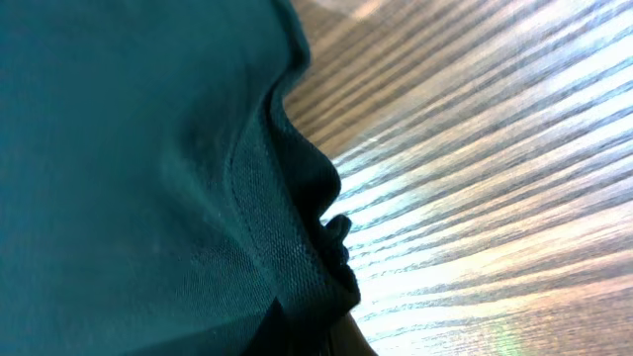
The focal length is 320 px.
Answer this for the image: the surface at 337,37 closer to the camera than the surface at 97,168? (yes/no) yes
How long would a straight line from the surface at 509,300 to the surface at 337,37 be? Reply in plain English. The real-world distance between the surface at 509,300 and the surface at 337,37 is approximately 13 centimeters.
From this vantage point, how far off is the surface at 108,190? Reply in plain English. The surface at 108,190 appears at a camera distance of 15 centimeters.
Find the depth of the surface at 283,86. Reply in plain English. The distance between the lens and the surface at 283,86 is 12 centimeters.
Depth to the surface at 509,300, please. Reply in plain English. From where the picture was taken, the surface at 509,300 is about 14 centimeters away.
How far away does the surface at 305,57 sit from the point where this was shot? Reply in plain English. The camera is separated from the surface at 305,57 by 11 centimeters.
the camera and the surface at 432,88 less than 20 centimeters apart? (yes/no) yes
